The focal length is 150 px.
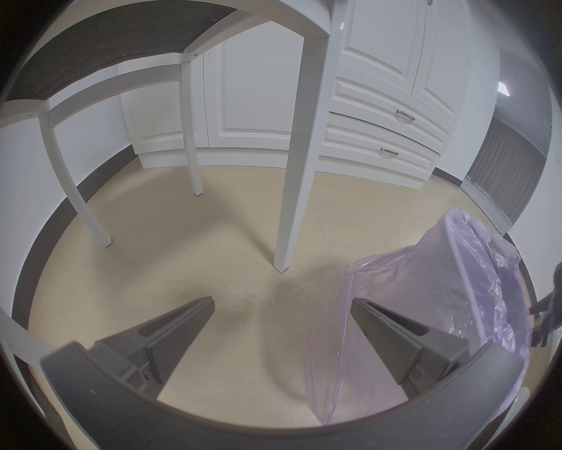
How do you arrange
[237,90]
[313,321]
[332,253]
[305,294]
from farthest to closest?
[237,90]
[332,253]
[305,294]
[313,321]

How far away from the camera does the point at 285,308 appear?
0.845ft

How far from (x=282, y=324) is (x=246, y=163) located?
0.612 metres

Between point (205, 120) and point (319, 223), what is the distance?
55.6 cm

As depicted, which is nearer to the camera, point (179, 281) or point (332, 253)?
point (179, 281)

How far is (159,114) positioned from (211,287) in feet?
2.198

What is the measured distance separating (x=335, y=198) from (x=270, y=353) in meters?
0.499

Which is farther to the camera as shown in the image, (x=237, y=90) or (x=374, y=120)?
(x=374, y=120)

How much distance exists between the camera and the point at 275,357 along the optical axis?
19.7cm

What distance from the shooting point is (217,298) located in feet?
0.835

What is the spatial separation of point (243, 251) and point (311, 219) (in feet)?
0.711

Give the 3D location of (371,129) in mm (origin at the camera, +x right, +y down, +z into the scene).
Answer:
(377, -398, 508)

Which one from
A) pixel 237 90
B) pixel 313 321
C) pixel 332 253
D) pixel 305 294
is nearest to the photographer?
pixel 313 321

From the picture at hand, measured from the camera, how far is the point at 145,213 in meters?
0.378

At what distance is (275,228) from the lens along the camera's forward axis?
15.59 inches

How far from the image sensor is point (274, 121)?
49.6 centimetres

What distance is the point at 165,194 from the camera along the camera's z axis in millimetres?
448

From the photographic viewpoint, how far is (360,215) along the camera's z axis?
47.7 cm

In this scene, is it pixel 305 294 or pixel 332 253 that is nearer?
pixel 305 294

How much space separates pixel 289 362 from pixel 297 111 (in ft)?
1.096

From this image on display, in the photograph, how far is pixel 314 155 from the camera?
14.4cm

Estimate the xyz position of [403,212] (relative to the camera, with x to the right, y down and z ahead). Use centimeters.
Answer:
(51.7, -5.4, 52.9)

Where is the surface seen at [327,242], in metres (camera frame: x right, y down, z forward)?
(0.123, 0.044, 0.382)
